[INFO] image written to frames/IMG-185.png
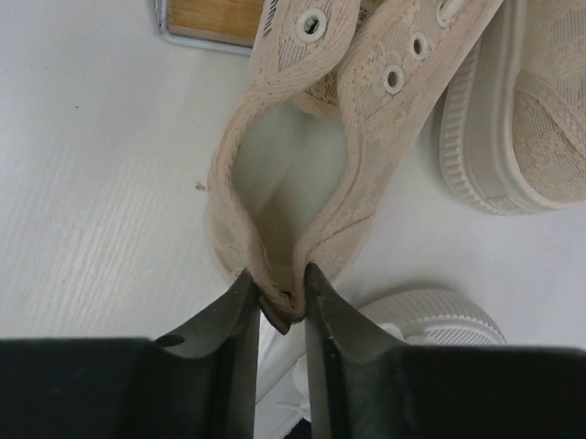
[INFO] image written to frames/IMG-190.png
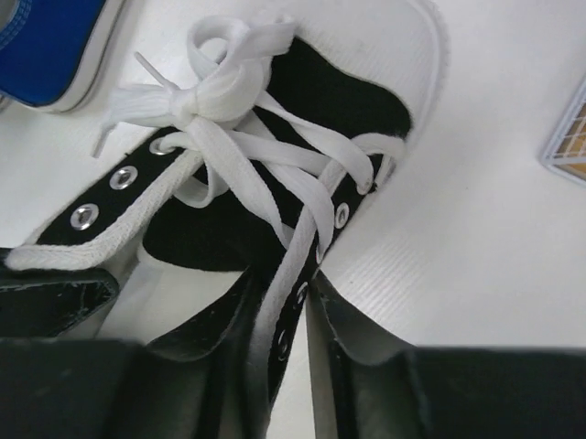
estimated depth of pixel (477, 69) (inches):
9.9
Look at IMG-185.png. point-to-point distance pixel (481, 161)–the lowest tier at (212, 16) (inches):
5.9
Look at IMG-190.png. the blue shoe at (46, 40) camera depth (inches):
9.1
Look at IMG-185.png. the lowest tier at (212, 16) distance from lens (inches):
6.7
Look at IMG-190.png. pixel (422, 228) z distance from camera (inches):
10.6
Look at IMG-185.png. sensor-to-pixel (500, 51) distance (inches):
6.7
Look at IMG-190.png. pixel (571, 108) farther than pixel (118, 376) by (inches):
8.5
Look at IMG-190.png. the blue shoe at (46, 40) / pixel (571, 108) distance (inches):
14.1
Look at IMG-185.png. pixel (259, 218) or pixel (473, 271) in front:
pixel (259, 218)
